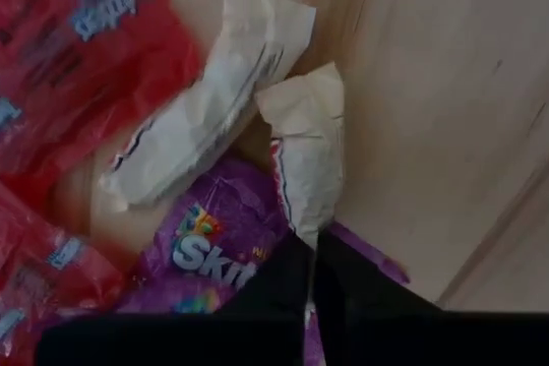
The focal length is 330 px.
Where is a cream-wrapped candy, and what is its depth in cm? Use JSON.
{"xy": [302, 103], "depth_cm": 8.9}
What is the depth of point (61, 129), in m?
0.107
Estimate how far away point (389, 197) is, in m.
0.111
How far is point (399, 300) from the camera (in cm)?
6.1
